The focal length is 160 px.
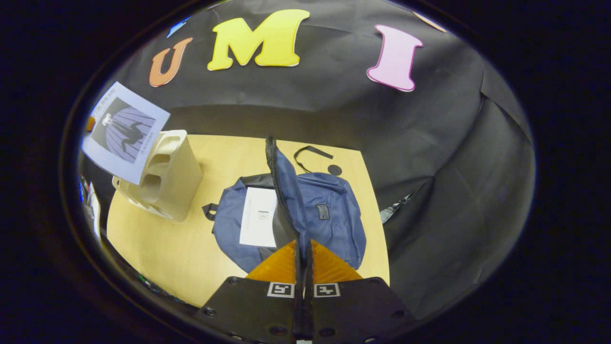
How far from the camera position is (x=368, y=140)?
583 millimetres

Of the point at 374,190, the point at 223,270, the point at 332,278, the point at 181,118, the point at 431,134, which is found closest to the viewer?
the point at 332,278

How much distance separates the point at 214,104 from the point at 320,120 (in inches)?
17.19

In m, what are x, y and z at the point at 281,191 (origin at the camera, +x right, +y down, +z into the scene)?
(-0.019, 0.005, 0.149)

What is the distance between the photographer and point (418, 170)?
1.959ft

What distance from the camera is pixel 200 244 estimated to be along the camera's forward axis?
0.34 metres

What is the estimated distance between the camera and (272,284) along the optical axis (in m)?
0.07

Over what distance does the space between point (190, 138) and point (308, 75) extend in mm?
638

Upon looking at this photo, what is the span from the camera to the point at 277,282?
0.237 ft

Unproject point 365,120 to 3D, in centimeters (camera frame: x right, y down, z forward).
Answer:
(23.4, -27.7, 49.5)

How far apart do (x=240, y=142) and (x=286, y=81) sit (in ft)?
1.16

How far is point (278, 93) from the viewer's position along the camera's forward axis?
0.44 m

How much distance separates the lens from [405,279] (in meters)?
0.57

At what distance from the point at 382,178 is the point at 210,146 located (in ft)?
2.77

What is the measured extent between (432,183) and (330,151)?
55.7 cm

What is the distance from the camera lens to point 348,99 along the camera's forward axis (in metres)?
0.43

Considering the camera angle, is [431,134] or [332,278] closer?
[332,278]

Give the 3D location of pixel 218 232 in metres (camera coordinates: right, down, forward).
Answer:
(-0.220, 0.137, 0.357)

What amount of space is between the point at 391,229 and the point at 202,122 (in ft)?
4.40

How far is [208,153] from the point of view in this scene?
0.56m

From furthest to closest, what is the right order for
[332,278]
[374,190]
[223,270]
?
[374,190] > [223,270] > [332,278]

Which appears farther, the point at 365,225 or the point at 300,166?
the point at 300,166

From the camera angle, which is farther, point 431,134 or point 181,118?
point 181,118
